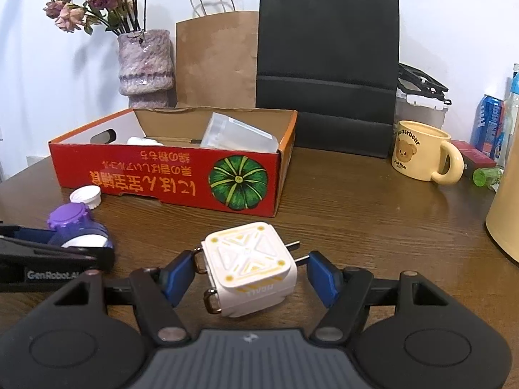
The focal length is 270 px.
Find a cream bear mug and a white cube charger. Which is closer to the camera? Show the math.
Cream bear mug: at (425, 156), depth ≈ 34.8 cm
White cube charger: at (249, 266), depth ≈ 11.9 cm
Comparison: 11.9 < 34.8
Closer to the camera: white cube charger
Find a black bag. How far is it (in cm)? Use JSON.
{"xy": [326, 70], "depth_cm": 41.9}
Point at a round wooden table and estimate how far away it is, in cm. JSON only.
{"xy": [377, 221], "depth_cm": 26.9}
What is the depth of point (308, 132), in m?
0.471
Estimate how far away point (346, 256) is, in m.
0.220
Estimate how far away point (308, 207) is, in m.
0.295
